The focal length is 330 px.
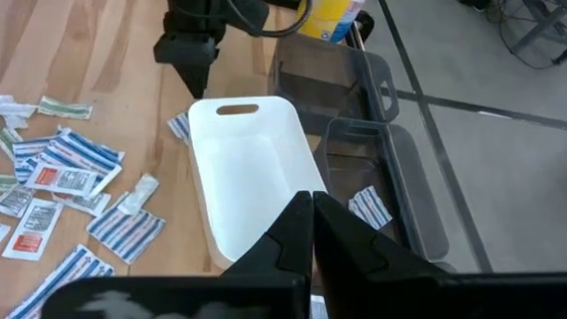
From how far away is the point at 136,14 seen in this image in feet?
1.76

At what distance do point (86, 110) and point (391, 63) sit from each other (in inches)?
82.73

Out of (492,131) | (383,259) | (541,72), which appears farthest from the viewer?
(541,72)

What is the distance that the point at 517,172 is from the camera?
2.05m

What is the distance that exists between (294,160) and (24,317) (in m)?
0.33

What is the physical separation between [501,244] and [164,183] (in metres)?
1.91

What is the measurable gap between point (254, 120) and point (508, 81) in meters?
2.89

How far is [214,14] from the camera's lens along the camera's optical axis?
35.4 cm

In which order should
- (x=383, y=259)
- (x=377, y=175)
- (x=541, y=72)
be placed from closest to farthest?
(x=383, y=259) → (x=377, y=175) → (x=541, y=72)

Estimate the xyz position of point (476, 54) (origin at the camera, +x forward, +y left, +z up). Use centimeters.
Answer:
(262.2, -157.4, 85.3)

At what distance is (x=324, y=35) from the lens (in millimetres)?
634

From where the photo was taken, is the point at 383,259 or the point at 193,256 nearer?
the point at 383,259

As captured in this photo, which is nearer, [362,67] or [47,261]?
[47,261]

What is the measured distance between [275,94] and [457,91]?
2.23 m

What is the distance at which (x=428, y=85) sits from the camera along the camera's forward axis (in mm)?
2212

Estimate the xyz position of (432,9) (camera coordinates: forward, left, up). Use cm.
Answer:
(277.0, -129.0, 129.2)

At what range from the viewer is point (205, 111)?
406mm

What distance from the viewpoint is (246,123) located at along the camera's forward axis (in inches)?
17.48

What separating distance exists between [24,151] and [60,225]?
0.10 meters

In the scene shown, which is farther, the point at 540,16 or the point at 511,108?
the point at 540,16

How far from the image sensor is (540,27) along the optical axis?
2833 millimetres

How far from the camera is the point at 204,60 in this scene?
0.32 m

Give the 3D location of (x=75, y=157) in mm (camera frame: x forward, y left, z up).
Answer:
(385, 244, 2)
